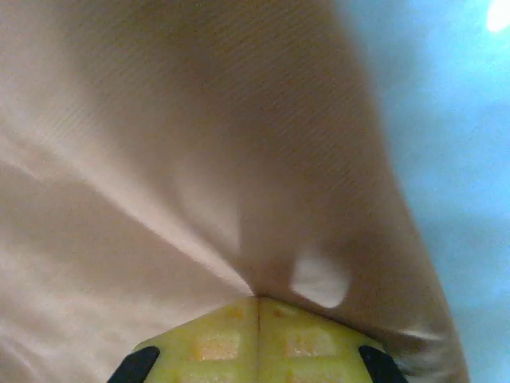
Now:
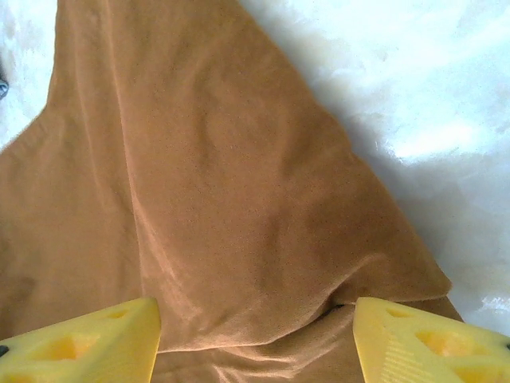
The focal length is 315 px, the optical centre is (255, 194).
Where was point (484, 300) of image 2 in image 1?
out of view
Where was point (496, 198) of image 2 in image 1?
out of view
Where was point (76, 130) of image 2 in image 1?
out of view
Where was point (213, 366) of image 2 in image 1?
out of view
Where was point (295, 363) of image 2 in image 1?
out of view
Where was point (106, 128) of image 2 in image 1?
out of view
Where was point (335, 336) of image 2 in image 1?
out of view
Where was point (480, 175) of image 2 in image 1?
out of view
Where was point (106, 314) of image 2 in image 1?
on the gripper
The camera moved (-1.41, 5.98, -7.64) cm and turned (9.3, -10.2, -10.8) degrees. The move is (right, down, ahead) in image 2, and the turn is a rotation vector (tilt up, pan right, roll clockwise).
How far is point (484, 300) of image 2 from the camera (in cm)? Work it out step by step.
Same point in image 1: out of view, so can't triangulate
Estimated depth ≈ 14.5 cm
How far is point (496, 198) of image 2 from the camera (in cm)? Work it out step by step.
Same point in image 1: out of view, so can't triangulate
Estimated depth ≈ 13.5 cm
